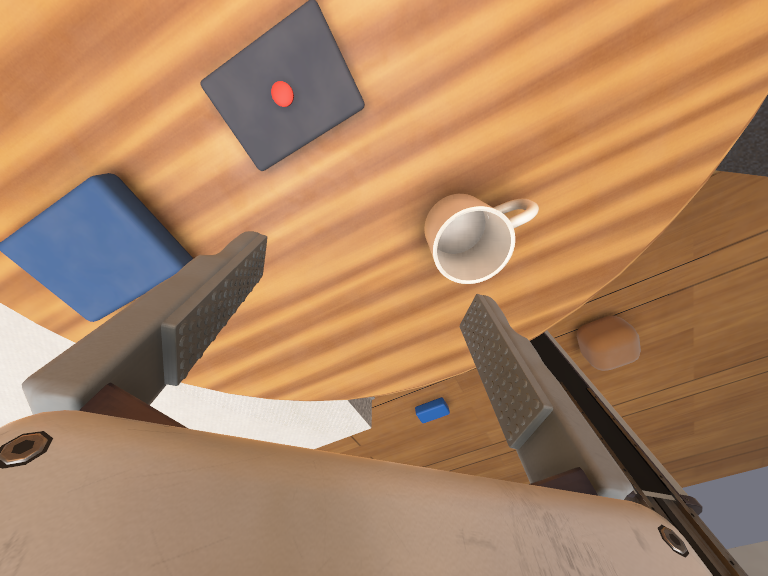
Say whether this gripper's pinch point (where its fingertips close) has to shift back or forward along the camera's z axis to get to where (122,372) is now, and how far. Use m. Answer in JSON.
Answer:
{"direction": "back", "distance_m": 0.084}

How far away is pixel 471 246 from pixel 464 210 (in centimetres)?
9.9

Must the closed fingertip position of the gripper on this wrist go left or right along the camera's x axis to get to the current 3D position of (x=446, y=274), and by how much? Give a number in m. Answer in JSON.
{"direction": "right", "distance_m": 0.070}

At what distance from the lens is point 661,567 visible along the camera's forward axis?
0.145 feet

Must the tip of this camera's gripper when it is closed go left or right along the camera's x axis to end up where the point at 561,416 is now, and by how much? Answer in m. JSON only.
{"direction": "right", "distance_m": 0.059}

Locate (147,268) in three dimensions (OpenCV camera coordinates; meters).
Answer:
(-0.269, -0.022, 0.331)

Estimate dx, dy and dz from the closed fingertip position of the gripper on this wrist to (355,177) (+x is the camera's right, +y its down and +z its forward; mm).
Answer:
(-26, -121, 175)

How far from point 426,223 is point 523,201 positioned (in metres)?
0.10

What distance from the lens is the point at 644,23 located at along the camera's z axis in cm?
26.4

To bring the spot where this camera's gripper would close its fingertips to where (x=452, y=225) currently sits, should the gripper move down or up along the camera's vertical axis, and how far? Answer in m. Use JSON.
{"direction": "up", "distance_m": 0.072}

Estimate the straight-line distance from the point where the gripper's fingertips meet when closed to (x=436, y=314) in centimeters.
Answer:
28.0

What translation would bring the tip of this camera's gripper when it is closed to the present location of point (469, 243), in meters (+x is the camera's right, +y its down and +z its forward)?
(0.110, -0.053, 0.209)

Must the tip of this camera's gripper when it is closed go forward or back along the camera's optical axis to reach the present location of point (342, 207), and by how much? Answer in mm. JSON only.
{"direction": "forward", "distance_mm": 190}

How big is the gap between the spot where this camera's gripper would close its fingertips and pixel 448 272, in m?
0.17

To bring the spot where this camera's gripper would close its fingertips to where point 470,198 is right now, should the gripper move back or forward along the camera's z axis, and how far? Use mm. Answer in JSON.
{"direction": "forward", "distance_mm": 155}

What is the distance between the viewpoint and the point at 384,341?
432 mm

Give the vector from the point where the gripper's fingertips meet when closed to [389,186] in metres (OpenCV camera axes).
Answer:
(0.012, -0.113, 0.181)

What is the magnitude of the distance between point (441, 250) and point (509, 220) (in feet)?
0.33

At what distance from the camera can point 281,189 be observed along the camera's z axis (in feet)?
1.07

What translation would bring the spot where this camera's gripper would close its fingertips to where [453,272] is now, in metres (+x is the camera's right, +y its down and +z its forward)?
(0.080, -0.015, 0.166)
